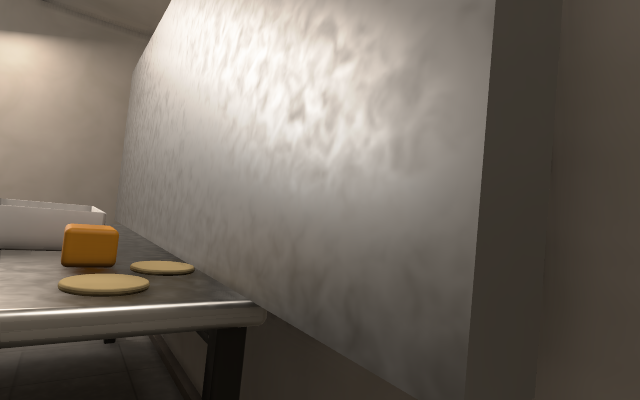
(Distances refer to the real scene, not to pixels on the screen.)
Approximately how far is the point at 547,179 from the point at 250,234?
0.563m

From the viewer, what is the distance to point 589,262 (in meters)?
0.541

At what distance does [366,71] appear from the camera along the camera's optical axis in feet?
1.753

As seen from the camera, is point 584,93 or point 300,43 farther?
point 300,43

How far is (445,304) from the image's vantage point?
0.386m

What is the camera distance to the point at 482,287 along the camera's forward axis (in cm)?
37.1

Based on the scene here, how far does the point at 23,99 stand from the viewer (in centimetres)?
286.3

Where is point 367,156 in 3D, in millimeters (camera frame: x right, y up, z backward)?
(65, 60, -513)

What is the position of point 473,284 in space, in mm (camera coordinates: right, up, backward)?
(150, -82, -363)

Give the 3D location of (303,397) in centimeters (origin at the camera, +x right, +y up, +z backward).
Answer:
(-4.9, -58.1, -109.3)

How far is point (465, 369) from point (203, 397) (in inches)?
26.78

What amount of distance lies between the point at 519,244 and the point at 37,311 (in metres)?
0.693

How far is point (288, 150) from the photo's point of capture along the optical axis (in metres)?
0.702

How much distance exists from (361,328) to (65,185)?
10.894 ft

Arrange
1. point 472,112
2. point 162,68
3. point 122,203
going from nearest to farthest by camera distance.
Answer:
1. point 472,112
2. point 162,68
3. point 122,203

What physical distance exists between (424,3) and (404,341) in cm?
40.5

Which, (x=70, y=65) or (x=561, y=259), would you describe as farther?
(x=70, y=65)

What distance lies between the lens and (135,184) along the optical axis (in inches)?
88.89

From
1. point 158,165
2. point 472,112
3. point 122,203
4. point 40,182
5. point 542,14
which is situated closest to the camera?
point 472,112

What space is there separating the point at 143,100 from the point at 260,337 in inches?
69.48

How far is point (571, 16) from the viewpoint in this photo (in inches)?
23.50

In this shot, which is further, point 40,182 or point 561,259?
point 40,182

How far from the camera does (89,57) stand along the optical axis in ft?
10.170
